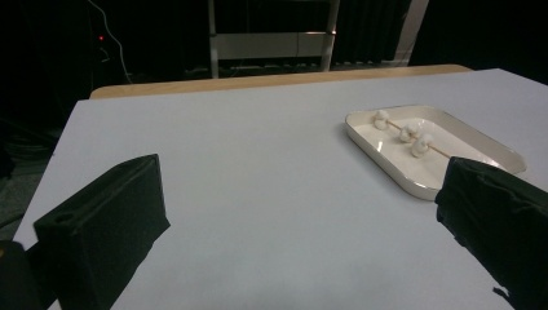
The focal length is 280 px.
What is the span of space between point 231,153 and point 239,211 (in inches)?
3.24

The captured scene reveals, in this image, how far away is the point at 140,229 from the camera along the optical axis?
7.4 cm

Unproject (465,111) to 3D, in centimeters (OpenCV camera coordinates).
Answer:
(29.1, -6.4, 41.7)

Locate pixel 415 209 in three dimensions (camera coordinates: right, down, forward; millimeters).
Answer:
(125, 49, 244)

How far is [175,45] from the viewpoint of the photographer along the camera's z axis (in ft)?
5.122

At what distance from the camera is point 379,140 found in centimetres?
33.1

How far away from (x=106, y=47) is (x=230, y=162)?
5.245 ft

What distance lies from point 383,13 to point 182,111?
6.867 feet

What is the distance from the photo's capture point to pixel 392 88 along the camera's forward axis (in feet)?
1.555

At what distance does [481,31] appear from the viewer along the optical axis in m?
1.060

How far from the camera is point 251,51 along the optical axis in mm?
1708

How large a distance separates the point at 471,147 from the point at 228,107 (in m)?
0.304

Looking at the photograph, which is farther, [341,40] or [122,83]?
[341,40]

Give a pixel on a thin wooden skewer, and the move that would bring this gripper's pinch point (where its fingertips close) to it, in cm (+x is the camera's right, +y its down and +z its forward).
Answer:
(442, 150), offset (18.7, -1.1, 21.1)

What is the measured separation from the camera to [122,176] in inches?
2.75

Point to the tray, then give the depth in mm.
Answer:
(388, 165), 272 mm

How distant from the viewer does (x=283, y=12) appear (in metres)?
1.671

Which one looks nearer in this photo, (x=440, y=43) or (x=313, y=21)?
(x=440, y=43)

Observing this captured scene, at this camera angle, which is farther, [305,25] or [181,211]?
[305,25]
